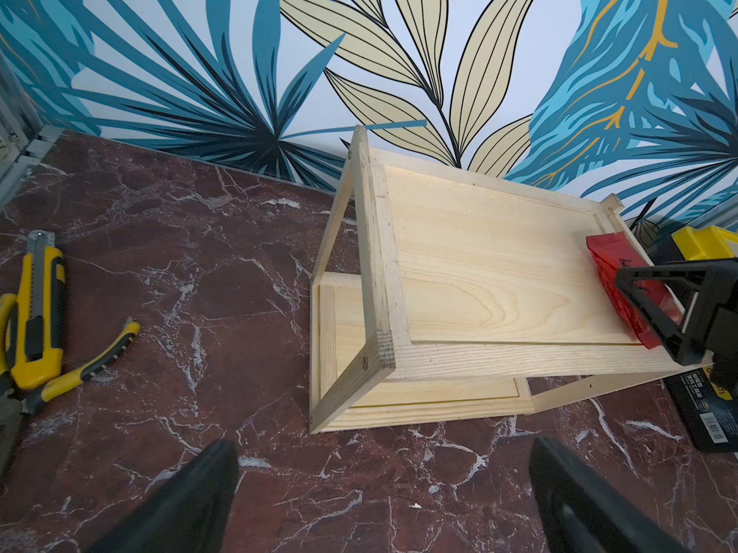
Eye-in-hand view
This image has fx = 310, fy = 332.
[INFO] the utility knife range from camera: 0.309 meters.
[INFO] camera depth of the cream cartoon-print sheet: No cream cartoon-print sheet in view.
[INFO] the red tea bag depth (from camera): 0.269 meters.
